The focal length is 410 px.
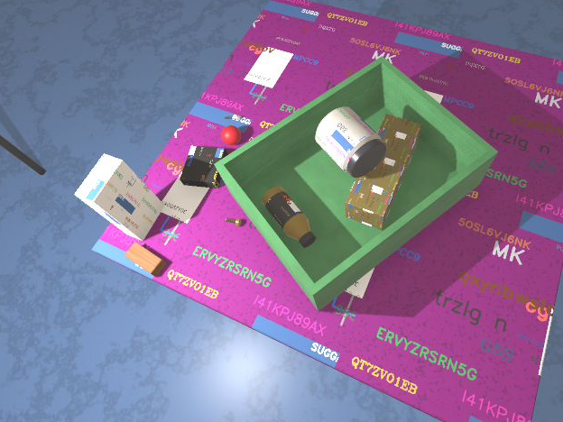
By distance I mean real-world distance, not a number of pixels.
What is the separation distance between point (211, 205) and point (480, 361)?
56.7 cm

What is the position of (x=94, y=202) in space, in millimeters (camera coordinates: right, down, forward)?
(-300, -15, 689)

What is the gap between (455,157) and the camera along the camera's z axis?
0.78 m

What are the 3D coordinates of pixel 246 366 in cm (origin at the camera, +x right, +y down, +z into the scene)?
(-10.4, 48.1, 131.7)

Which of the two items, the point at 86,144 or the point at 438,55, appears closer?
the point at 438,55

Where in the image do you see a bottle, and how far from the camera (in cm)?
[288,215], 76.3 cm

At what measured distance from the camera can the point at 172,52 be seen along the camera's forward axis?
196.2 centimetres

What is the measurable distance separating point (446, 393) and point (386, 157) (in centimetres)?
41.2

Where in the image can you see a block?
(145, 259)

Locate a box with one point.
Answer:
(202, 167)

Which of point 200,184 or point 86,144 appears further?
point 86,144

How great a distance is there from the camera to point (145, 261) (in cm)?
79.9

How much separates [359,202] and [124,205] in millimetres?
420

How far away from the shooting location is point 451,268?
727 mm

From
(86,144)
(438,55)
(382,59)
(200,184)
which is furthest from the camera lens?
(86,144)

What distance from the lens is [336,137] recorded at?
70.4 centimetres

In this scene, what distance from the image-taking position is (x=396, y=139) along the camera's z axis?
2.549ft

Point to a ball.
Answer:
(231,135)

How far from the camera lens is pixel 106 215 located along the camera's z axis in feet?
2.46

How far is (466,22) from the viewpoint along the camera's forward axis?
1779 mm

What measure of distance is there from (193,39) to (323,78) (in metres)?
1.26
